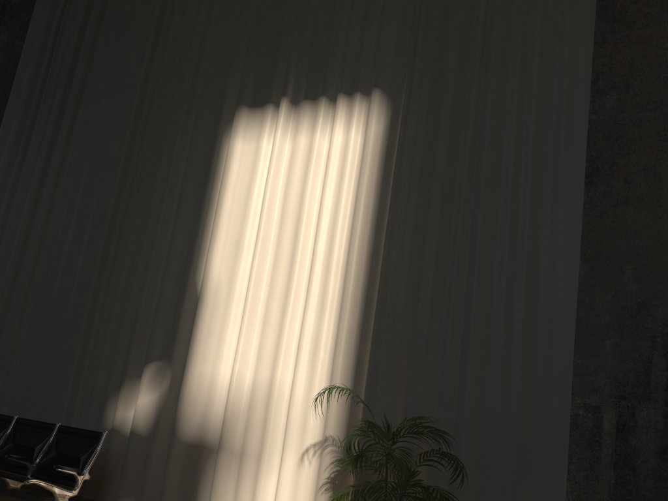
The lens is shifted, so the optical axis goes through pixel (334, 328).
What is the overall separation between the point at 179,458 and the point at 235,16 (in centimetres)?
505

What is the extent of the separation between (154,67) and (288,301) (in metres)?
3.75

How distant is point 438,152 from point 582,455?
9.31ft

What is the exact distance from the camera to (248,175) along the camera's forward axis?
606 centimetres

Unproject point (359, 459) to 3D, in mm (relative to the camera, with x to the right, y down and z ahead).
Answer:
(194, 992, 4321)

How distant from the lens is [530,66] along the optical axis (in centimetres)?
500

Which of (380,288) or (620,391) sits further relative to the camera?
(380,288)

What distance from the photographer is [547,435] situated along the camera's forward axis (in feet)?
14.1

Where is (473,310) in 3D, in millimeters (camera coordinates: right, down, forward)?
(1155, -142, 4730)

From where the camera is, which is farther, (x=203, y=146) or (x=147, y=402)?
(x=203, y=146)

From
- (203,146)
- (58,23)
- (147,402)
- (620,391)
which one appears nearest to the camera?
(620,391)

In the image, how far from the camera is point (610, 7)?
16.4ft

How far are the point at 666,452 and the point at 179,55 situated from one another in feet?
21.6

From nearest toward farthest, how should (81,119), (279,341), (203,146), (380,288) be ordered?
(380,288) < (279,341) < (203,146) < (81,119)

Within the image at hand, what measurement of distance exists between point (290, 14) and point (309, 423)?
4489 millimetres

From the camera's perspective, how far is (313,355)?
5221 mm

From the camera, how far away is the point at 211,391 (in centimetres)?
558

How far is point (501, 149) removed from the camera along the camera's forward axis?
16.1ft

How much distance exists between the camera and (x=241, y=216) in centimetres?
596

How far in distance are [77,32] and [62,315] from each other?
404cm

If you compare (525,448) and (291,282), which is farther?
(291,282)

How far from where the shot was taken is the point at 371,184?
17.7 feet

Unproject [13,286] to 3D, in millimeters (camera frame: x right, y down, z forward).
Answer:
(-4042, -521, 7227)
